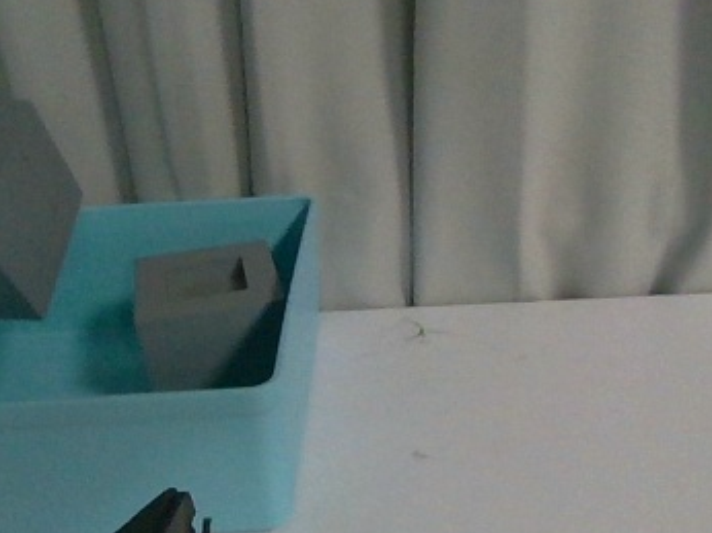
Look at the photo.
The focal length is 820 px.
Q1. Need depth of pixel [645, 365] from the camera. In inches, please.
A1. Maybe 22.2 inches.

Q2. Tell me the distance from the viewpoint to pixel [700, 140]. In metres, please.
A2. Approximately 0.576 metres.

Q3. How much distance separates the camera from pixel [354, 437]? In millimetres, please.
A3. It's about 520 millimetres away.

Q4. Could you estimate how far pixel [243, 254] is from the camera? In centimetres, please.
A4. Around 57.2 centimetres.

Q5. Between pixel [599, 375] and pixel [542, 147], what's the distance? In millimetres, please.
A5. Roughly 165 millimetres.

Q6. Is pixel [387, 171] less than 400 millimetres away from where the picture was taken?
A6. no

